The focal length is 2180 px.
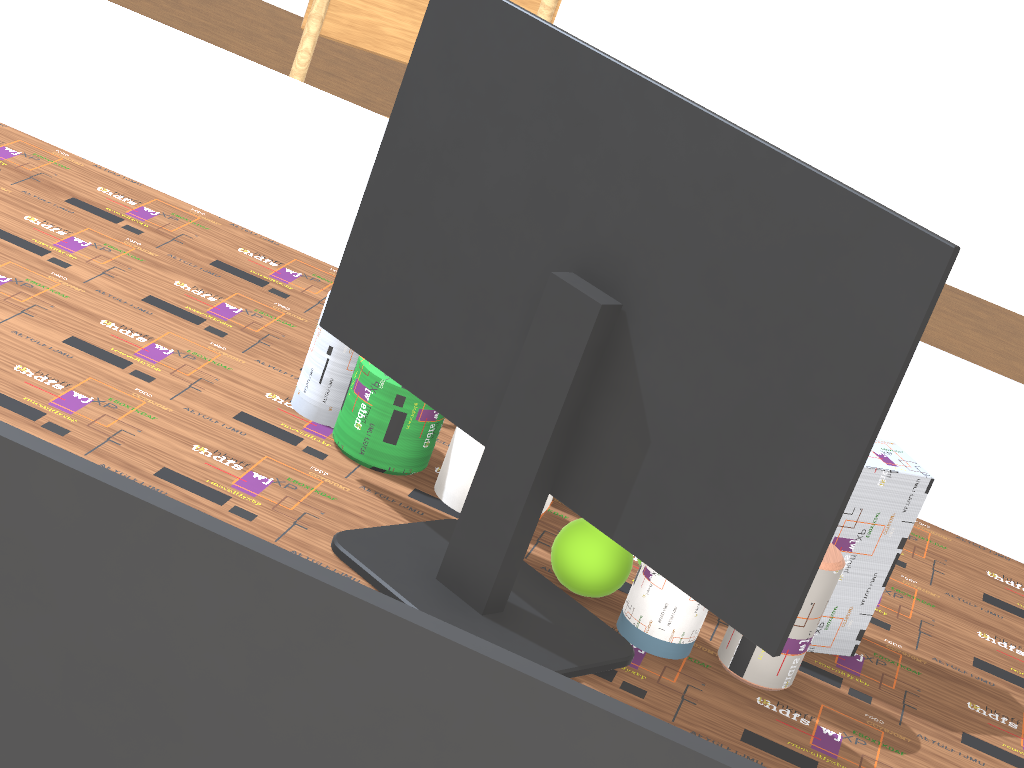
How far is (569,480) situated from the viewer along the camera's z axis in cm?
166.4

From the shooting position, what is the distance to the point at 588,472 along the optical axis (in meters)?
1.651

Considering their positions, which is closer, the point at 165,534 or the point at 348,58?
the point at 165,534

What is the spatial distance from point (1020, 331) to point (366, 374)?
14.621 feet

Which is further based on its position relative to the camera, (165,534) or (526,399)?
(526,399)

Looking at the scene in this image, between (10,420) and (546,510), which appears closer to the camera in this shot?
(10,420)

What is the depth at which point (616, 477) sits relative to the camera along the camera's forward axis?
163.3 centimetres

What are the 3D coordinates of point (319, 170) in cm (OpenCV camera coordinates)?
(-21.4, -23.7, 241.8)

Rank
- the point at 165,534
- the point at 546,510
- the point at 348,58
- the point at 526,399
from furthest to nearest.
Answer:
1. the point at 348,58
2. the point at 546,510
3. the point at 526,399
4. the point at 165,534

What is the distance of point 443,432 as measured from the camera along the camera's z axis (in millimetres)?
2042

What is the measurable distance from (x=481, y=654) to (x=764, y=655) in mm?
454

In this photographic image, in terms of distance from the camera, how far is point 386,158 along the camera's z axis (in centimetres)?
178.4

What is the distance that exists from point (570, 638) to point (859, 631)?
0.306 metres

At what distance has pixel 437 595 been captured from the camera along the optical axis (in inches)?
66.86

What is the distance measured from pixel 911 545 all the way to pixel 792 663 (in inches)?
18.65

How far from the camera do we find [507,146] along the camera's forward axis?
66.76 inches

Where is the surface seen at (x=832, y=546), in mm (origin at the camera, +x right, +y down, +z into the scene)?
(260, 132, 1768)

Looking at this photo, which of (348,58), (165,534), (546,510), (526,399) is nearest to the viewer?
(165,534)

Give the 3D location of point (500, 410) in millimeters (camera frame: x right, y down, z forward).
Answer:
(-9, 20, 1673)

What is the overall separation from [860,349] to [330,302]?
524mm

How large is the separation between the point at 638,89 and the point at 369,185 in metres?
0.289

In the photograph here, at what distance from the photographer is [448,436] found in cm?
203.7

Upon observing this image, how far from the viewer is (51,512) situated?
141.4cm
